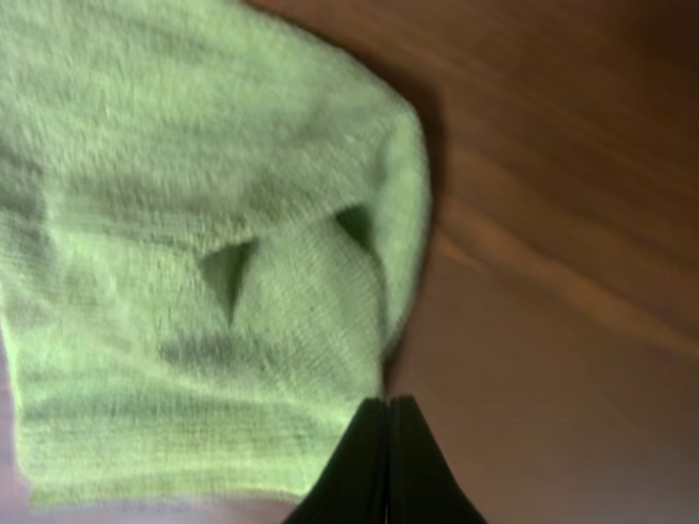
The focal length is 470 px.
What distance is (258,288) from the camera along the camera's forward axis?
0.214 metres

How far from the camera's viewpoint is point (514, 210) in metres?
0.227

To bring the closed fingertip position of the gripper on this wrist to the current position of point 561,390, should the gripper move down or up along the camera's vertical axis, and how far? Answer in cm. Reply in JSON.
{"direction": "down", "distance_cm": 3.3}

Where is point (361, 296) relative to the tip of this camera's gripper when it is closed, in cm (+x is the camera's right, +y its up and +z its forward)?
(-0.1, 1.9, 12.3)

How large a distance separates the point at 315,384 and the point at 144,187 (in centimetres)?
11.8

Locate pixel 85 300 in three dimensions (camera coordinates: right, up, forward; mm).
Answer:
(-116, -17, 217)

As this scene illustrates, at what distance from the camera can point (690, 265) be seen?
230mm

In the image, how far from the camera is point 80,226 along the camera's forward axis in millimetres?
210

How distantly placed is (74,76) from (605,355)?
0.949 feet

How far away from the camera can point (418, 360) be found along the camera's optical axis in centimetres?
23.9

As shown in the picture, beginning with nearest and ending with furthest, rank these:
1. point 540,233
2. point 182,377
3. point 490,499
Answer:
point 182,377, point 540,233, point 490,499

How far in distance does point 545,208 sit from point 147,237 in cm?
18.3

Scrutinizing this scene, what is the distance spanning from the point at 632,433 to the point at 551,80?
190 mm

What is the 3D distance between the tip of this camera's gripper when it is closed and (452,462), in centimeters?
17.5

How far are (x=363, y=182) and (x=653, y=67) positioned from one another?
15.2cm

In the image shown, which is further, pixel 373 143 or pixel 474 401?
pixel 474 401

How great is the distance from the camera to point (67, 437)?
0.242 m

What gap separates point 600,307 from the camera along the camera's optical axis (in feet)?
0.768

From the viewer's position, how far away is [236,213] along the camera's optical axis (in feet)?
0.686

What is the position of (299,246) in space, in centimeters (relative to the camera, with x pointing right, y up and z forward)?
(-2.0, 0.6, 19.8)

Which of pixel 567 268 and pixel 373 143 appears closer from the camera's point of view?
pixel 373 143

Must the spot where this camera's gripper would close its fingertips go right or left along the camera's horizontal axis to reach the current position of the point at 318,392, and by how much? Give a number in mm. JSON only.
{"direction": "left", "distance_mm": 21}

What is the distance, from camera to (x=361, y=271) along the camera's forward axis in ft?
0.708

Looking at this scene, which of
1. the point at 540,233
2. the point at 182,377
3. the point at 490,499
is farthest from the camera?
the point at 490,499

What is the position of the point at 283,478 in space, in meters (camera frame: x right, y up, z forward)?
(-0.032, -0.106, 0.233)

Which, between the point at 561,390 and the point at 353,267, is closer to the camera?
the point at 353,267

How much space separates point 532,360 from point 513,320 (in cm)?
2.4
